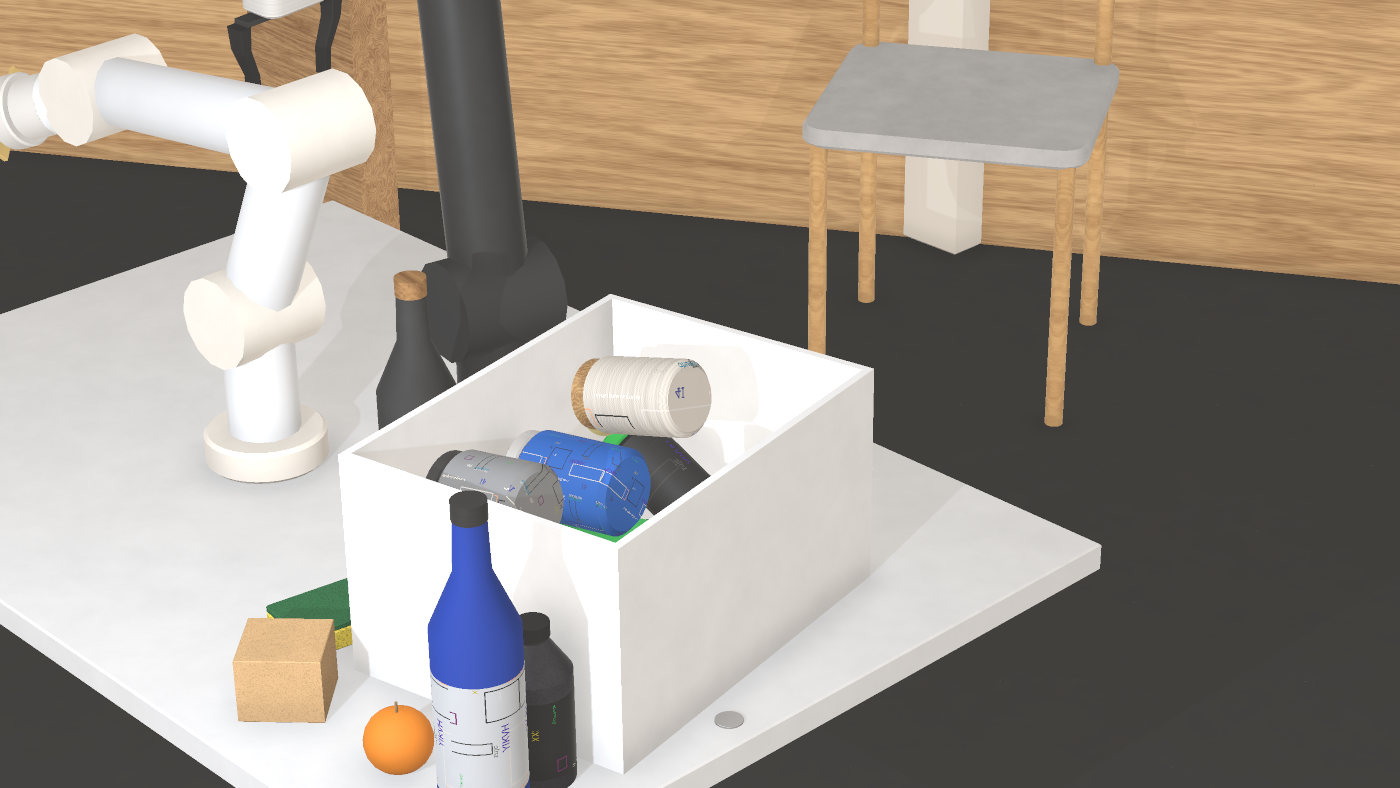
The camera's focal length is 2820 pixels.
[request] Camera-to-jar at (642, 396) range in meters? Tell me briefly.
[reply] Somewhere near 2.55 m.
[request] What depth does the camera see point (580, 599) at in meters? Tell me briefly.
[reply] Approximately 2.34 m.
[request] Can you see whether the box at (285, 670) or point (595, 297) is farther from the camera? Answer in a sentence.
[reply] The farther one is point (595, 297).
[request] How far away does the coin at (729, 719) sit from the point where this was shot in meters? Answer in a sentence.
[reply] I'd say 2.47 m.
[request] Is point (311, 623) more than 6 m from where the picture was taken? Write 1 for yes and 0 for no.
[reply] 0
[request] Farther one, point (1055, 261) or point (315, 104)? Answer in a sentence.
[reply] Point (1055, 261) is further away.
[request] please estimate depth for point (374, 780)
I need it in meters. Answer in a sentence.
[reply] I'd say 2.39 m.
